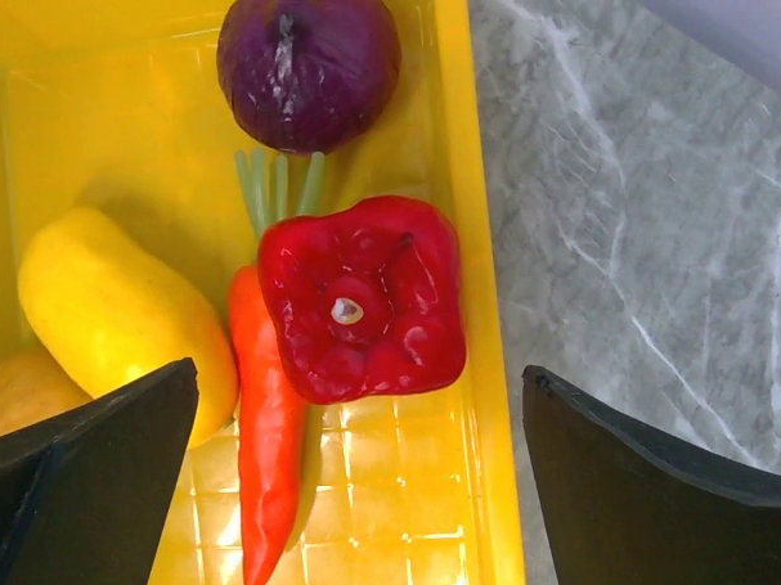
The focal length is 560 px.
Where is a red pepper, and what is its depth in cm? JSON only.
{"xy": [357, 264], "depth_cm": 18.2}
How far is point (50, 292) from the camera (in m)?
0.221
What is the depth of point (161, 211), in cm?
27.3
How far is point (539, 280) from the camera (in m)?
0.258
